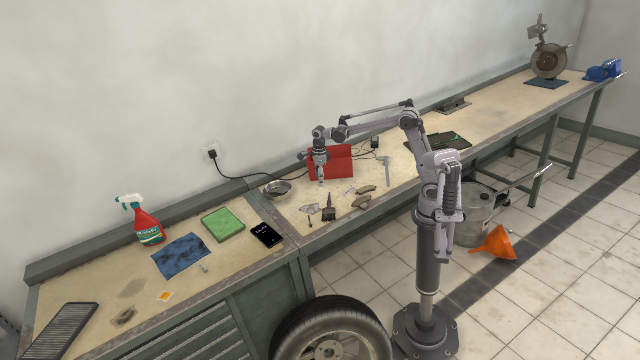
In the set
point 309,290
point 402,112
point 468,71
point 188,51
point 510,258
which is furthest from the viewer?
point 468,71

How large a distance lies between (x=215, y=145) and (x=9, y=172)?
79.5cm

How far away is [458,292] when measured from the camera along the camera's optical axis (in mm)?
2126

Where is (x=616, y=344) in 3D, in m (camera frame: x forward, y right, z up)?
(1.745, 1.543, -0.856)

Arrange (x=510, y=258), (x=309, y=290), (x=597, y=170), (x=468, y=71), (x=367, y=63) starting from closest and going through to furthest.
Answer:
(x=309, y=290)
(x=367, y=63)
(x=510, y=258)
(x=468, y=71)
(x=597, y=170)

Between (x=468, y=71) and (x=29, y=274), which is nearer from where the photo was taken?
(x=29, y=274)

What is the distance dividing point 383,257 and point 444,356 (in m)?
0.798

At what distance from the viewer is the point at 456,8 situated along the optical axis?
220.0 centimetres

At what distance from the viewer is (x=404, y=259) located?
7.903 feet

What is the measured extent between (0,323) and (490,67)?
3.367 m

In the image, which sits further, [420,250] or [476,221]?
[476,221]

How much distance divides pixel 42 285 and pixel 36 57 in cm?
91.2

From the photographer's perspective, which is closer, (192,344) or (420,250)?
(192,344)

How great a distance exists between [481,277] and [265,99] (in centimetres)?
176.7

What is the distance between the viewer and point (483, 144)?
1.849 metres

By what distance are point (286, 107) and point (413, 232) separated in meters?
1.454

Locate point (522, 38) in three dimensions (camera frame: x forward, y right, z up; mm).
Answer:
(2721, 1644, 1149)

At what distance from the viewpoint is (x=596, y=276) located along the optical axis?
208.7 cm

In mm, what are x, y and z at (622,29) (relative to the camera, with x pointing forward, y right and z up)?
(2888, 2607, 1297)

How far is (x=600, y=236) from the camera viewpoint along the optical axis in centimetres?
234.1

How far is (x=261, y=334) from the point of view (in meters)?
1.589

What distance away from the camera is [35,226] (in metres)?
1.421

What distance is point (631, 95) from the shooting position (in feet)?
9.885
